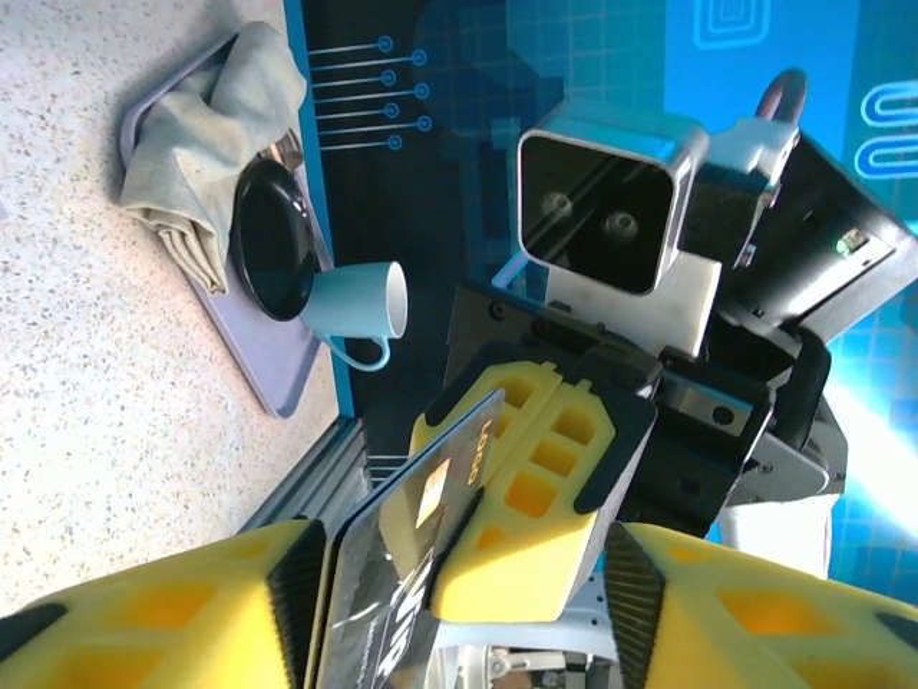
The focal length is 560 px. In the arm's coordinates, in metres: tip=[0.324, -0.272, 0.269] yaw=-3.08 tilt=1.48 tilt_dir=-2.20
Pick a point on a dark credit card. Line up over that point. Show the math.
Dark credit card: at (387, 574)
Spot straight below the gripper: (414, 548)
Gap right in the picture ~ -0.005 m
Gap up in the picture ~ -0.005 m
Picture right, in the arm's axes = (cos(yaw), sin(yaw)) = (cos(-3.08), sin(-3.08)) = (-0.998, -0.062)
Picture up, in the arm's axes = (-sin(yaw), cos(yaw)) = (0.062, -0.998)
Move = gap right * picture right + gap up * picture up = -0.005 * (-0.998, -0.062) + (-0.005) * (0.062, -0.998) = (0.005, 0.005) m
New position = tip + move = (0.324, -0.272) + (0.005, 0.005) = (0.329, -0.267) m
Length of the move = sqrt(0.005**2 + 0.005**2) = 0.007 m
Lined up to begin with (within 0.02 m)? 0.007 < 0.02, so yes
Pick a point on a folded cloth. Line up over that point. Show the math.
Folded cloth: at (201, 157)
Spot straight below the gripper: (414, 548)
Gap right in the picture ~ 0.164 m (measured in the arm's xy plane; from this camera angle, the point appears left of the landing spot)
Gap up in the picture ~ 0.257 m
Picture right, in the arm's axes = (cos(yaw), sin(yaw)) = (cos(-3.08), sin(-3.08)) = (-0.998, -0.062)
Picture up, in the arm's axes = (-sin(yaw), cos(yaw)) = (0.062, -0.998)
Move = gap right * picture right + gap up * picture up = 0.164 * (-0.998, -0.062) + 0.257 * (0.062, -0.998) = (-0.148, -0.267) m
New position = tip + move = (0.324, -0.272) + (-0.148, -0.267) = (0.176, -0.539) m
Length of the move = sqrt((-0.148)**2 + (-0.267)**2) = 0.305 m
Lined up to begin with (within 0.02 m)? 0.305 >= 0.02, so no
